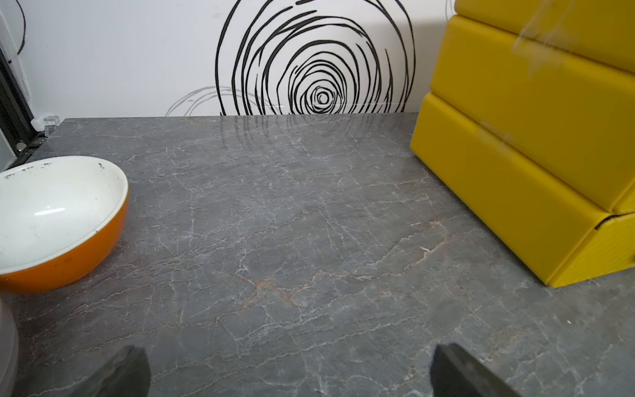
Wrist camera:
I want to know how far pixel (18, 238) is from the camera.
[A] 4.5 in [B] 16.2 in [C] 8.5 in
C
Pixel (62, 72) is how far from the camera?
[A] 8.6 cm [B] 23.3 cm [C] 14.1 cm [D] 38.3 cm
D
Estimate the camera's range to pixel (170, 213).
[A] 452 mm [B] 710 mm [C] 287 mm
C
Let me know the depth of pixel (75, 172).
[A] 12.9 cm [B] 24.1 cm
B
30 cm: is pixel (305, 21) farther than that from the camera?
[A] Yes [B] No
A
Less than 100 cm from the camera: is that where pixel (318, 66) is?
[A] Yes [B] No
A
